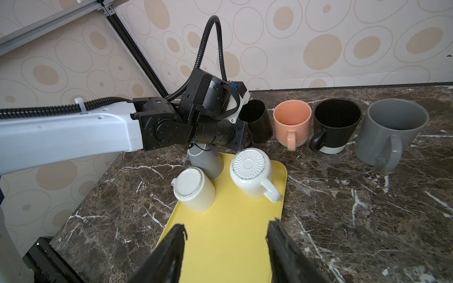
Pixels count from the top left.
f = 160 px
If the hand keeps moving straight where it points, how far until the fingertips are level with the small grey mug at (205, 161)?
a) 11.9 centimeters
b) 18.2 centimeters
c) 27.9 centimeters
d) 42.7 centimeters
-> c)
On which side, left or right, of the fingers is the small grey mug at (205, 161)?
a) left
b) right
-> a)
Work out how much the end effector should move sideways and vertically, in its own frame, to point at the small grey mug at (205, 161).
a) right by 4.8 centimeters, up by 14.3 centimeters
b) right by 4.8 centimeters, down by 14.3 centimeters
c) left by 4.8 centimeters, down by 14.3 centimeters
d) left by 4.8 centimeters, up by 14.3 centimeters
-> c)
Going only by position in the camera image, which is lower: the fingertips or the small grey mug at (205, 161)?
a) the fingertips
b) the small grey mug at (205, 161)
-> a)
